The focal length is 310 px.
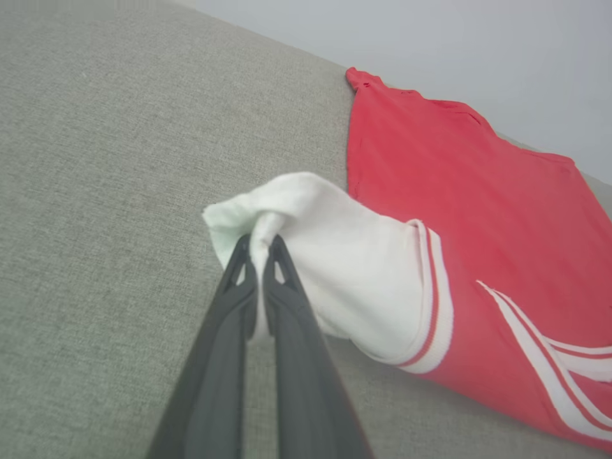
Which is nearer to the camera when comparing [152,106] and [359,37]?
[152,106]

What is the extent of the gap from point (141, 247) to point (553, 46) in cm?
74.4

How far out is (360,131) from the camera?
296mm

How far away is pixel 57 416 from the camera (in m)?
0.116

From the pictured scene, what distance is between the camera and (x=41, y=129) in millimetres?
174

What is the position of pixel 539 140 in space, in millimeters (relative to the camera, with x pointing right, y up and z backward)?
(502, 192, -695)

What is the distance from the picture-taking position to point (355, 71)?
0.386 m

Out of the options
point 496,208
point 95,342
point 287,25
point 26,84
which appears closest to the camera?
point 95,342

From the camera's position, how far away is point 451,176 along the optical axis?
0.308 m

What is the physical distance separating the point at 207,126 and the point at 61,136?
0.095 m

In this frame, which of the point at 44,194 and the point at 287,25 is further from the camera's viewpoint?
the point at 287,25

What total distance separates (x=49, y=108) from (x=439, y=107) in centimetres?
40.4

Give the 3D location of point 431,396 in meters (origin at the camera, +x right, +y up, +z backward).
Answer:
(0.070, -0.093, -0.181)

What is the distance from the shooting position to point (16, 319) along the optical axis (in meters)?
0.124

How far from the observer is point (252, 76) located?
298mm

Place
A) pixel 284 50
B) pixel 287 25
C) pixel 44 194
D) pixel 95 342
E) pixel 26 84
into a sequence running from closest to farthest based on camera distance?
pixel 95 342, pixel 44 194, pixel 26 84, pixel 284 50, pixel 287 25

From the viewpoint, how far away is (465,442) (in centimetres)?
17.6

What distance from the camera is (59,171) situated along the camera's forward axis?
16.3 centimetres

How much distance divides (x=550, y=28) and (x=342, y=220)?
679 millimetres

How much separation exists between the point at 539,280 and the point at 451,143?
160 mm

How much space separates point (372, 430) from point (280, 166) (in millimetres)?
171

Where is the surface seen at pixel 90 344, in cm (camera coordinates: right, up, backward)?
(-9.7, -5.2, -13.1)

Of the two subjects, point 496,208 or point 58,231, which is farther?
point 496,208
